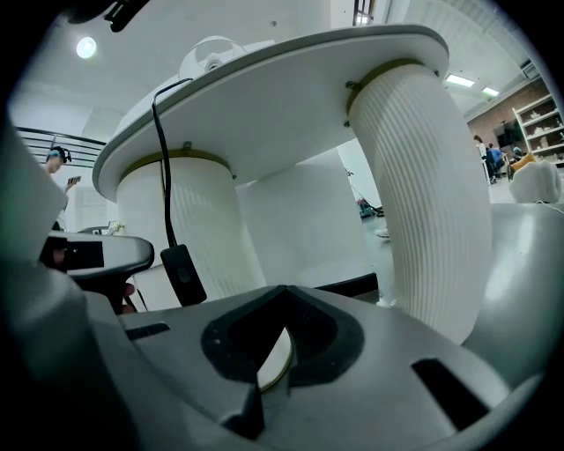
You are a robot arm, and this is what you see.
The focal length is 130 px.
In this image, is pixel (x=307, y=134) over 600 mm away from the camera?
no
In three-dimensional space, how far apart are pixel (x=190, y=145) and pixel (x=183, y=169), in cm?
Close to 6 cm.
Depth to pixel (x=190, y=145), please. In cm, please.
About 25 cm from the camera.
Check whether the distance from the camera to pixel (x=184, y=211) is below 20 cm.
no
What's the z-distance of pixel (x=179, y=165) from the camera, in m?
0.24 m.
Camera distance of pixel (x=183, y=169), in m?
0.25 m.
